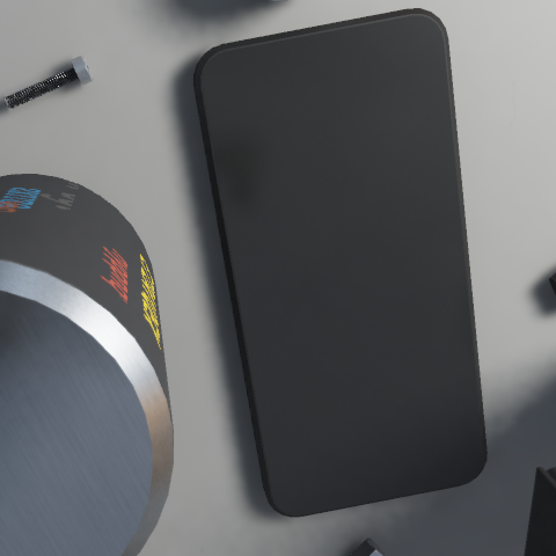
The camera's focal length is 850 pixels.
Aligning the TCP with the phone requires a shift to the right.
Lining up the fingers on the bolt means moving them 40 millimetres to the left and 49 millimetres up.
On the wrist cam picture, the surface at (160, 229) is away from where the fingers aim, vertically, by 7 millimetres up.
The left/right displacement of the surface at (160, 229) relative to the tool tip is 10 millimetres to the left.
